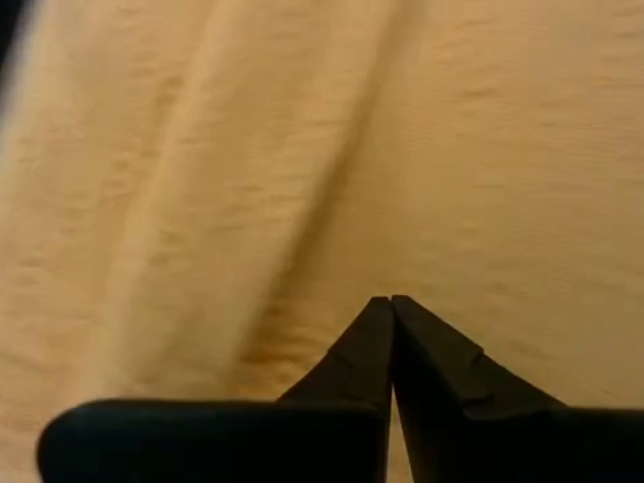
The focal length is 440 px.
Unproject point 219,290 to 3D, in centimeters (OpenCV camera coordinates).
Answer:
(-3.2, 1.5, 13.6)

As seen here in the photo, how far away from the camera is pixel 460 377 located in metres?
0.065

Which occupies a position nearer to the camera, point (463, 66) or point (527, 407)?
point (527, 407)

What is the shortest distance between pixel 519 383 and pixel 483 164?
0.239 feet

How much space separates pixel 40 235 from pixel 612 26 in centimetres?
19.6

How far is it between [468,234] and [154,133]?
10.9 cm

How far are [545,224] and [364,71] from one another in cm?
6.8

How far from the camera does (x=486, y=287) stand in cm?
11.7

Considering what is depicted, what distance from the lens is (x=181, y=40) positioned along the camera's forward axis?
0.151 metres

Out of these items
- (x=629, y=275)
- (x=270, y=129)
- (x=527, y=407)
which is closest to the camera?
(x=527, y=407)

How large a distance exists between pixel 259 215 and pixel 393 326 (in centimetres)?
6.4

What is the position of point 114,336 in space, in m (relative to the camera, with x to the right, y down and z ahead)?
(-0.068, 0.031, 0.144)

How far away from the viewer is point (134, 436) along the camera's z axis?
36 millimetres

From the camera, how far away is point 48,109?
16.5 centimetres

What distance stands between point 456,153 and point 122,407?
0.109 m

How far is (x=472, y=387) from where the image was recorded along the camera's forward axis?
62mm

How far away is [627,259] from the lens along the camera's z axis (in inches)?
4.24

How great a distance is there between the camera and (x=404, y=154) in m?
0.126

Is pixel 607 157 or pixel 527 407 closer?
pixel 527 407

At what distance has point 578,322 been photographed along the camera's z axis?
110 mm

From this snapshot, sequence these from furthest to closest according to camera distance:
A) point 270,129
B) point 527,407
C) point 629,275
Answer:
point 270,129
point 629,275
point 527,407

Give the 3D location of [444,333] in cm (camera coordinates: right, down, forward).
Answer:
(2.4, 1.8, 8.3)

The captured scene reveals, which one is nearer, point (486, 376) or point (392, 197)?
point (486, 376)
